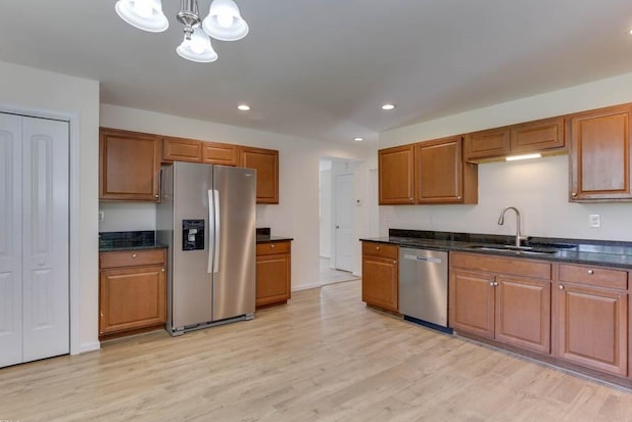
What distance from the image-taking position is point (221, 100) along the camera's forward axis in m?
3.60

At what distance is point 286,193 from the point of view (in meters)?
5.24

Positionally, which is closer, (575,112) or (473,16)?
(473,16)

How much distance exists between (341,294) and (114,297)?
119 inches

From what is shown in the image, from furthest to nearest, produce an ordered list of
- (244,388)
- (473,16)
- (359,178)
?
(359,178)
(244,388)
(473,16)

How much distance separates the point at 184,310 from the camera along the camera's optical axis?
3.52 m

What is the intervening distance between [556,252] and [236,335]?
314 cm

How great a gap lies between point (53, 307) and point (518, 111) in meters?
4.83

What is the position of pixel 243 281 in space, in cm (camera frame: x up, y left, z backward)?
(-83, 85, -393)

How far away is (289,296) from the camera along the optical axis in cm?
457

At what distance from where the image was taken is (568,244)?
124 inches

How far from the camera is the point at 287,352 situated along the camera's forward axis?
9.99 feet

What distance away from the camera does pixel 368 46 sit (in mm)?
2419

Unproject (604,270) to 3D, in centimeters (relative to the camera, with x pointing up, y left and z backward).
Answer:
(-43, -210, -242)

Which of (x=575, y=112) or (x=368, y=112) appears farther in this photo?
(x=368, y=112)

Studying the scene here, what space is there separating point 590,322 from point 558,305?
22 cm

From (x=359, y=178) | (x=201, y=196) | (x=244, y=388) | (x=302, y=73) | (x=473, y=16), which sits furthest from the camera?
(x=359, y=178)

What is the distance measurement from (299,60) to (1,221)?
8.93 feet

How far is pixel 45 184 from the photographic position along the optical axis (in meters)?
2.91

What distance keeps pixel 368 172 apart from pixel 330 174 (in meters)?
1.86

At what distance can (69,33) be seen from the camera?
229 cm

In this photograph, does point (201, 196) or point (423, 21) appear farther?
point (201, 196)

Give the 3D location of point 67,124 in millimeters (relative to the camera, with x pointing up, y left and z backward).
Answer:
(774, 2214, -3014)
